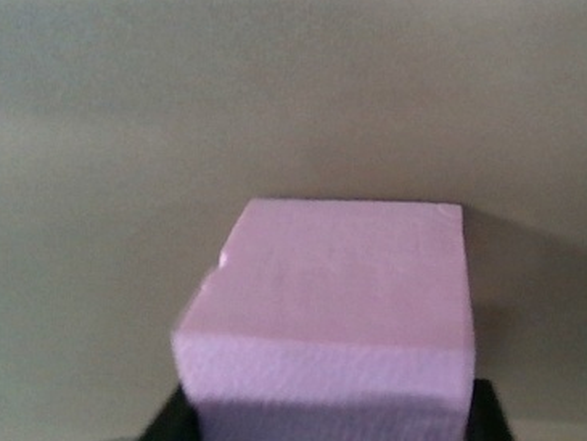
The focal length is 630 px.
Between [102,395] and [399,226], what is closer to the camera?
[399,226]

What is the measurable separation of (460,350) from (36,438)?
192 millimetres

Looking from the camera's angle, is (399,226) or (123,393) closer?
(399,226)

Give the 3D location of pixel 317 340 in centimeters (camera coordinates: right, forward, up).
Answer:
(0.5, 12.0, -2.3)

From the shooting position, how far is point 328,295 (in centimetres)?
13.2

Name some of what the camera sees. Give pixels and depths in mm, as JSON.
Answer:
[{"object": "pink block", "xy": [332, 361], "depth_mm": 121}]

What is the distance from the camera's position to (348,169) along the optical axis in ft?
0.56

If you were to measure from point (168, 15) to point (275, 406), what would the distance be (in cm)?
9.9

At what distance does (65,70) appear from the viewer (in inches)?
6.91

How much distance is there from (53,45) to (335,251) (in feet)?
0.31

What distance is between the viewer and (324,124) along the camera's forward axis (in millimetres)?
165

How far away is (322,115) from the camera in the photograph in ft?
0.54

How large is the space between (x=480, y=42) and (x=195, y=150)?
0.08 m

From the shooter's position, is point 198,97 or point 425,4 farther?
point 198,97

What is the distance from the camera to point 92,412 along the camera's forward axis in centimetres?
23.6

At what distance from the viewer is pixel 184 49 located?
16.5 centimetres

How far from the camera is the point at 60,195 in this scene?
19.5 cm

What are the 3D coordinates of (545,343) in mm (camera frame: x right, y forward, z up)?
(75, 179, -37)
